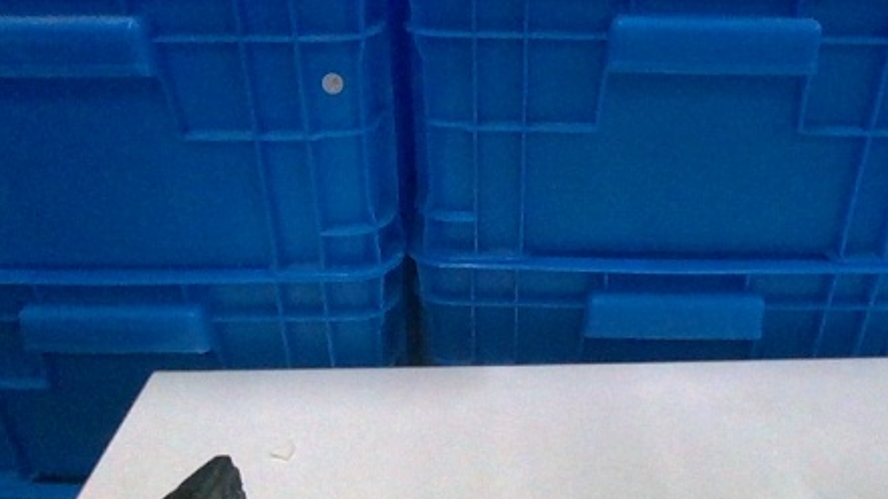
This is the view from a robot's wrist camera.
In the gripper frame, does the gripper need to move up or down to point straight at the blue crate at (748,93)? down
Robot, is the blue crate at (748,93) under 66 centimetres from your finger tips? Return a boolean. true
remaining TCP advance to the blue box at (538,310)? 34.8 centimetres
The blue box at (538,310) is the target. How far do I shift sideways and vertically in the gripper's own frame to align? right 1.0 centimetres, down 18.3 centimetres
